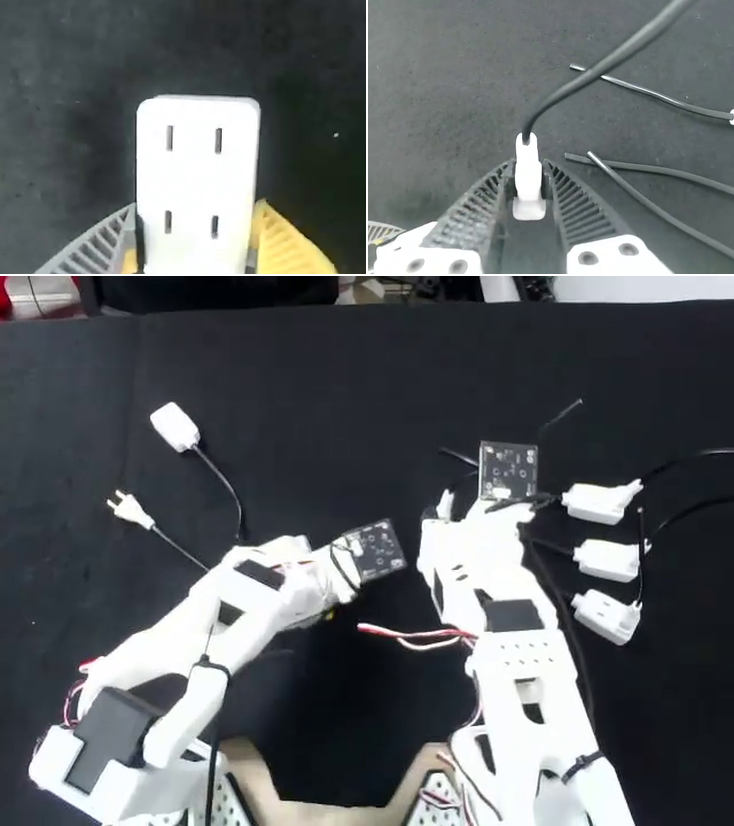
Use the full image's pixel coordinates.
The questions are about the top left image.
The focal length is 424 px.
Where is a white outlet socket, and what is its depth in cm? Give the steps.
Location: (199, 188)
Edges: (143, 237), (248, 241)
Apparent size = √((248 − 143)² + (241 − 237)²) = 105 px
Physical size ≈ 2.7 cm
Depth = focal length × physical size / apparent size = 424 × 2.7 / 105 = 10.9 cm
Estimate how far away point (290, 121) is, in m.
0.117
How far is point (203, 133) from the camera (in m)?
0.104
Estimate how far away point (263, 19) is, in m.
0.115
